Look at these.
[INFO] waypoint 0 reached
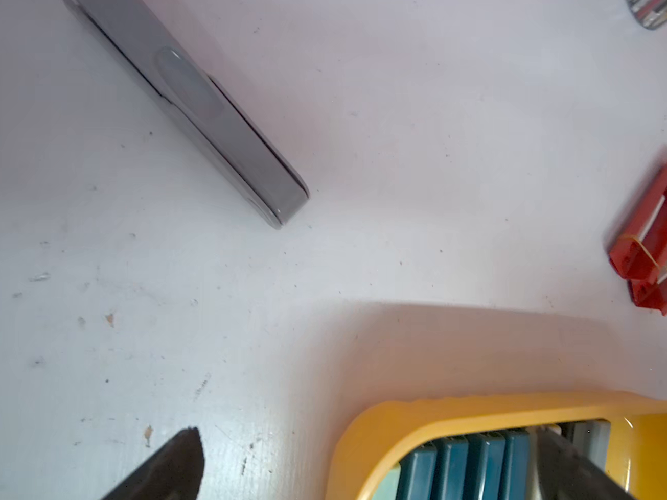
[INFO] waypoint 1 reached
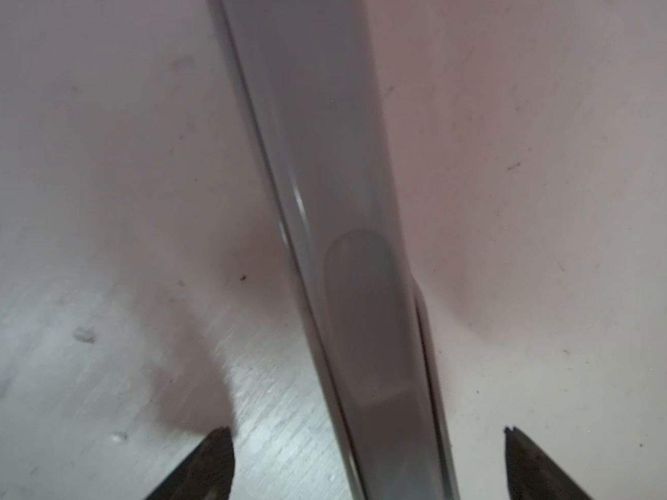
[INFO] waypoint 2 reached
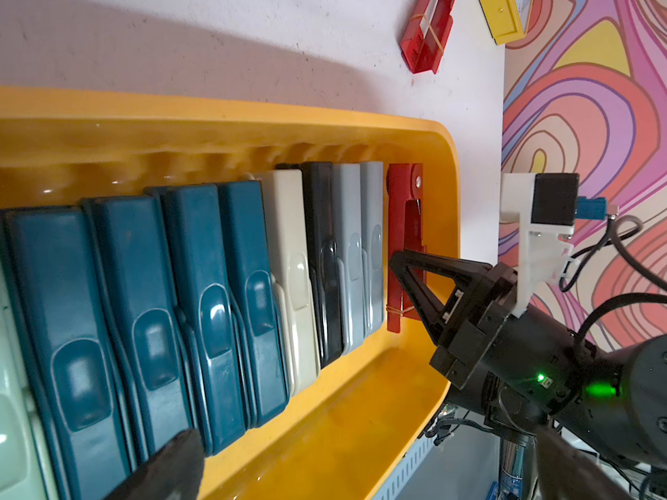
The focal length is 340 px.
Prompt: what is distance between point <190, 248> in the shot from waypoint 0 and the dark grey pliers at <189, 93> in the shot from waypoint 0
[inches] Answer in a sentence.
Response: The estimated distance from the dark grey pliers at <189, 93> in the shot from waypoint 0 to point <190, 248> in the shot from waypoint 0 is 3.0 in.

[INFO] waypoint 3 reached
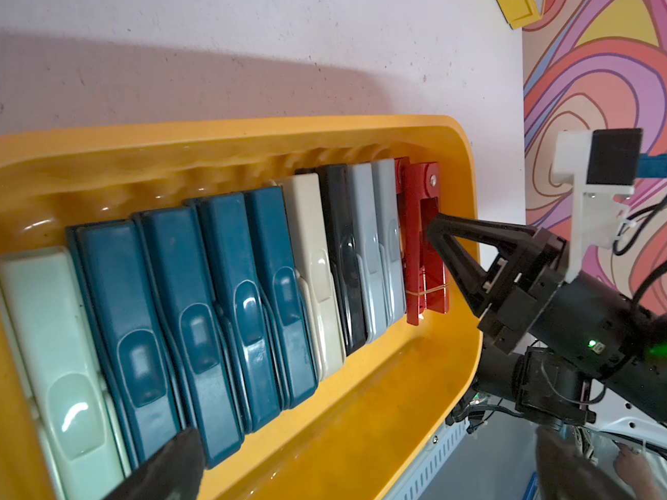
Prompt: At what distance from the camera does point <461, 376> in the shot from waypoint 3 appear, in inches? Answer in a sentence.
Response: The camera's distance to point <461, 376> in the shot from waypoint 3 comes out to 13.1 in.

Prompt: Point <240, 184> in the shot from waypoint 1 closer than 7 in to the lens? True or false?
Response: true

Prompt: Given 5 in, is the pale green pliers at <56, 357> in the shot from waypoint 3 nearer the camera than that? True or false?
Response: false

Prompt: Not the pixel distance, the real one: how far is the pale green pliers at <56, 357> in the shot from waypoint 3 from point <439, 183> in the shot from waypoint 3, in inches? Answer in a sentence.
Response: From the pale green pliers at <56, 357> in the shot from waypoint 3 to point <439, 183> in the shot from waypoint 3 it is 11.4 in.

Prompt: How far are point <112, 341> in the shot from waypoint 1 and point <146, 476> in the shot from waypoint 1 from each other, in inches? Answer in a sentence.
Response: The direct distance between point <112, 341> in the shot from waypoint 1 and point <146, 476> in the shot from waypoint 1 works out to 1.6 in.

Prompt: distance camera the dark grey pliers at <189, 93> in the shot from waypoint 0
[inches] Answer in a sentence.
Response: Along the camera's viewing axis, the dark grey pliers at <189, 93> in the shot from waypoint 0 is 6.7 in out.

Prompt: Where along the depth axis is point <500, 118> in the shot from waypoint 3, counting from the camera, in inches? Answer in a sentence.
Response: The range from the camera to point <500, 118> in the shot from waypoint 3 is 20.1 in.

